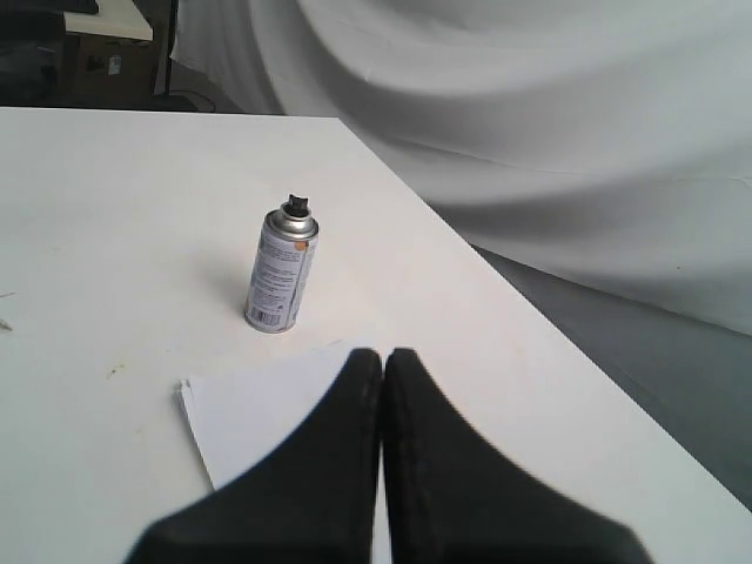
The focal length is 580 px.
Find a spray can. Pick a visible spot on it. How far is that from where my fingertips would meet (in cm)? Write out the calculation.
Where the fingertips would meet: pixel (382, 420), depth ≈ 12.0 cm
Spray can: pixel (288, 240), depth ≈ 57.0 cm
Forward = object depth - fingertip depth = 57.0 - 12.0 = 45.0 cm
Right of the fingertips ≈ -8.7 cm
Down from the fingertips ≈ -5.1 cm
Total distance = sqrt(forward^2 + right^2 + down^2) = sqrt(45.0^2 + (-8.7)^2 + (-5.1)^2) = 46.1 cm
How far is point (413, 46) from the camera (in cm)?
129.9
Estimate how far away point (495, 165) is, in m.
1.172
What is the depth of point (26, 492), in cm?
43.9
